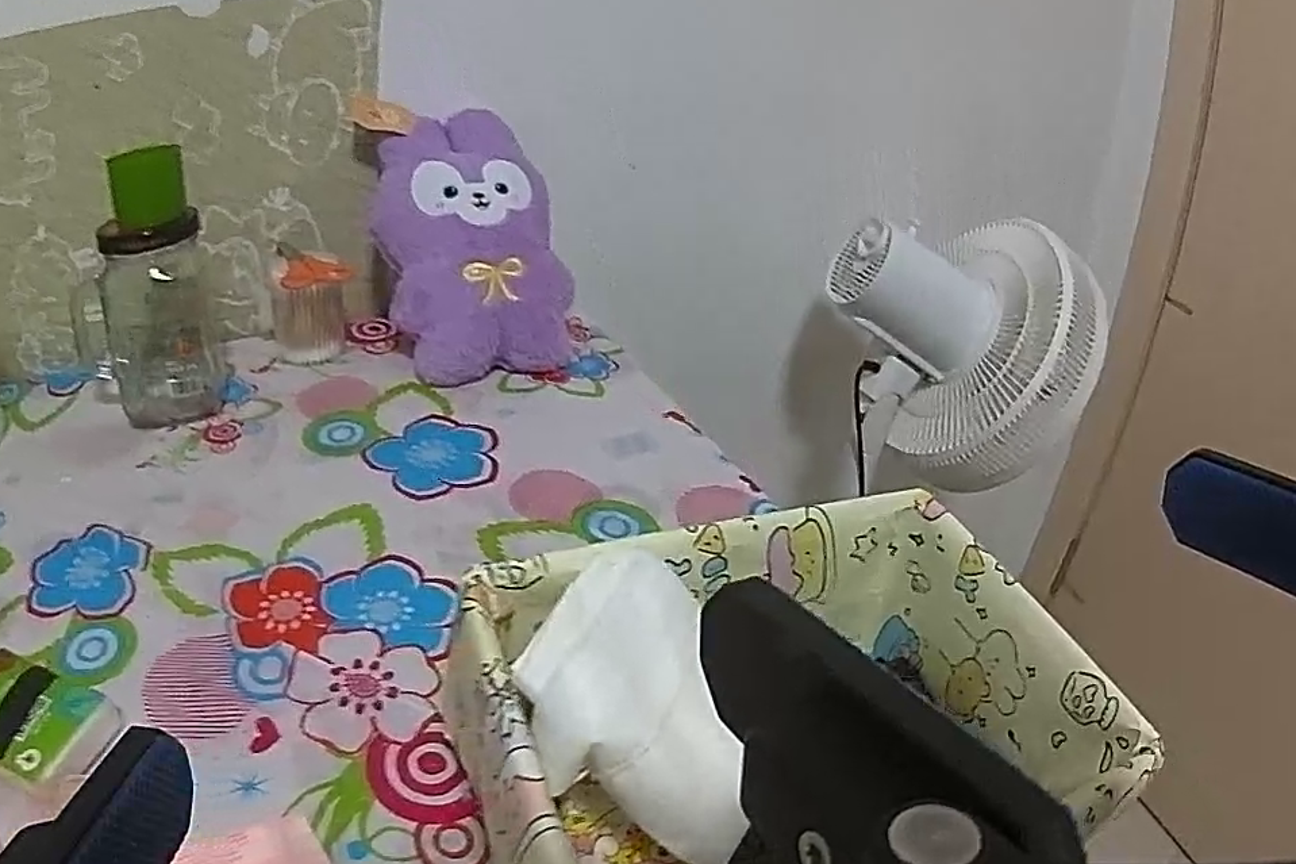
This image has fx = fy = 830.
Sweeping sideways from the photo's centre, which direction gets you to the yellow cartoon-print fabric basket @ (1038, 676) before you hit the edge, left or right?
right
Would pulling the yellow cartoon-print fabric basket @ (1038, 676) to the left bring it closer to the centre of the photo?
yes
